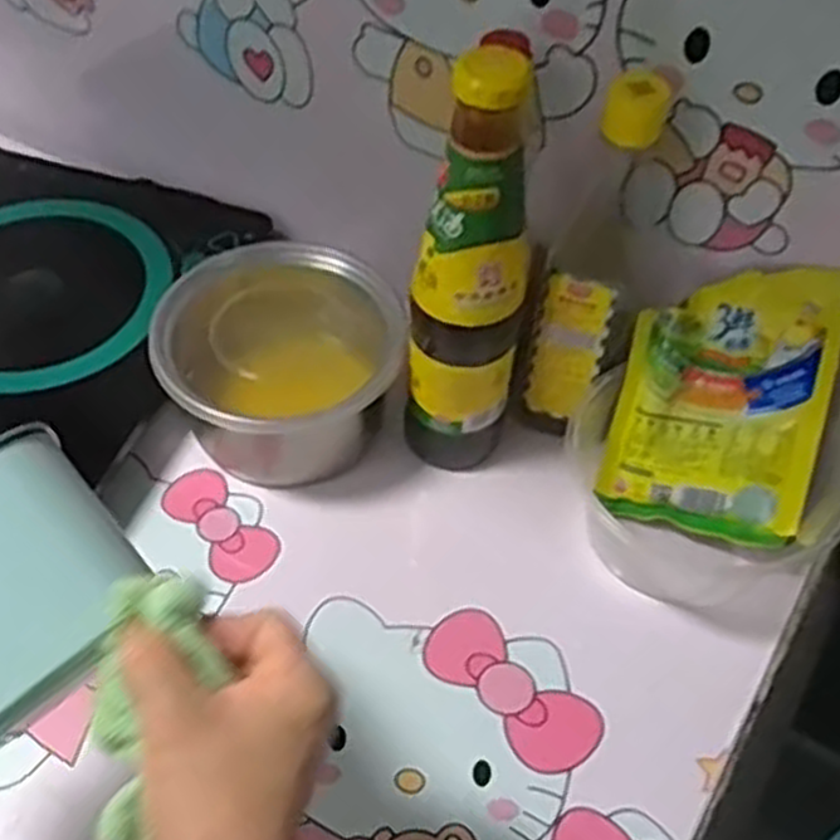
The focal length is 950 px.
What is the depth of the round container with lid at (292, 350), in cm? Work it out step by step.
Edges: (147, 355), (405, 355)
True size: about 17.4 cm
Apparent size = 405 - 147 = 258 px
Depth = focal length * true size / apparent size = 950 * 17.4 / 258 = 64.1 cm
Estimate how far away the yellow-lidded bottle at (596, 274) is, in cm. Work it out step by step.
Edges: (635, 68), (555, 433)
True size: about 22.5 cm
Apparent size = sqrt((635 - 555)^2 + (433 - 68)^2) = 374 px
Depth = focal length * true size / apparent size = 950 * 22.5 / 374 = 57.2 cm
